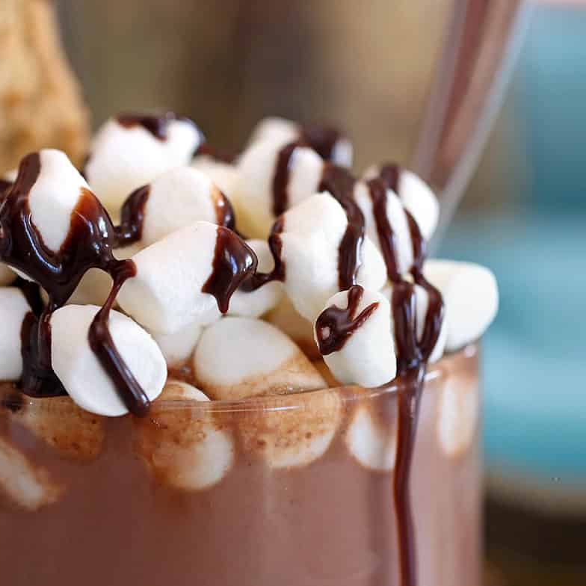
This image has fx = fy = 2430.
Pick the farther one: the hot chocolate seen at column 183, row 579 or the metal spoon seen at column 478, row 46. the metal spoon
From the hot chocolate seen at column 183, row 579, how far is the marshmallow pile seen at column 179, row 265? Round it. approximately 4 centimetres
